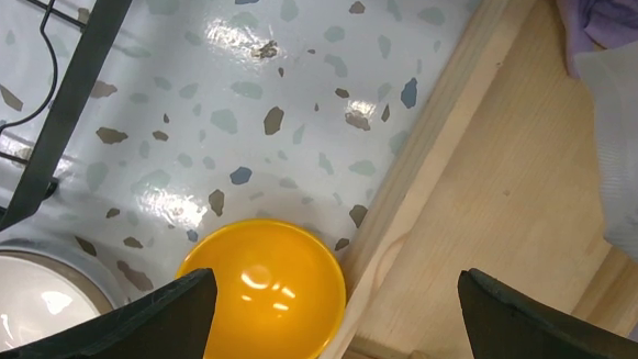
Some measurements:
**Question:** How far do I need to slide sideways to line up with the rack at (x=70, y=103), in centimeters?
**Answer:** 14.8 cm left.

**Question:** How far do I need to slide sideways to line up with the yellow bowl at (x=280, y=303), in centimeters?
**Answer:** 4.1 cm left.

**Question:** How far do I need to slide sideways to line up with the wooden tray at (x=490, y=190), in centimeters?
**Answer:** 12.3 cm right.

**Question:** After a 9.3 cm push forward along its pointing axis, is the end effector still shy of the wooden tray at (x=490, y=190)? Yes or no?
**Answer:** Yes.

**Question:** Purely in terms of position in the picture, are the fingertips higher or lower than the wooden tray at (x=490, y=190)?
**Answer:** Lower.

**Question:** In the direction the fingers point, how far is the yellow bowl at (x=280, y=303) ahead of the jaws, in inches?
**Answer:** 3.0 in.

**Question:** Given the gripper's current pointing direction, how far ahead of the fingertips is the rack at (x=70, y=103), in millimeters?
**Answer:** 122 mm.

